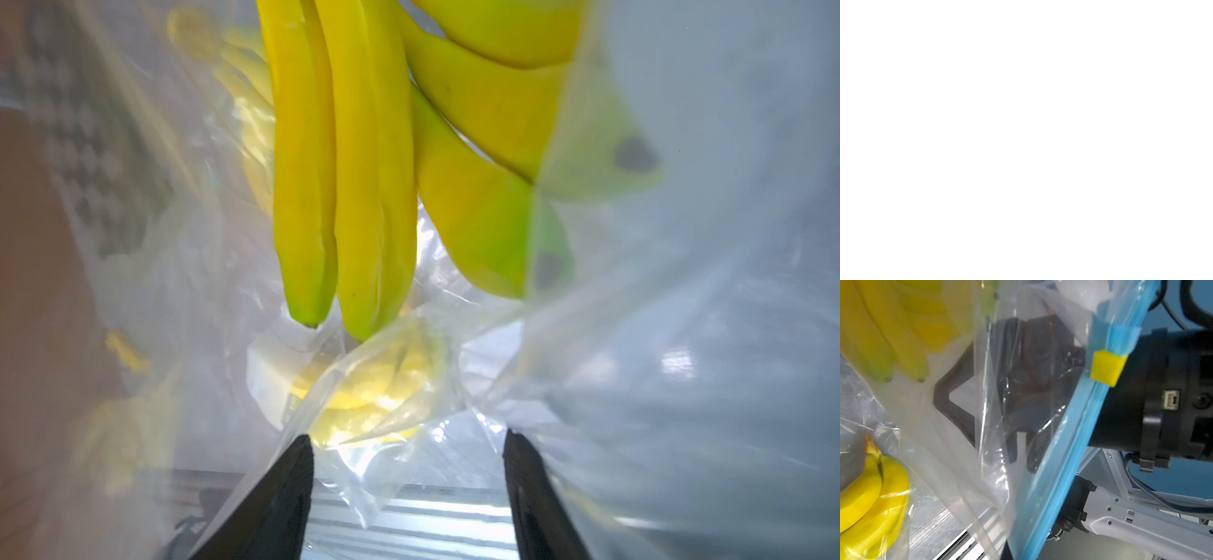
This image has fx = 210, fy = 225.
point (1106, 520) distance from viewpoint	0.317 m
direct distance point (1144, 545)–point (1150, 424)	0.270 m
point (1150, 424) depth value	0.095 m
point (1122, 324) distance from viewpoint	0.079 m
lens-to-point (889, 508) distance	0.245 m
depth to point (941, 549)	0.348 m
point (941, 549) → point (1122, 324) length	0.404 m
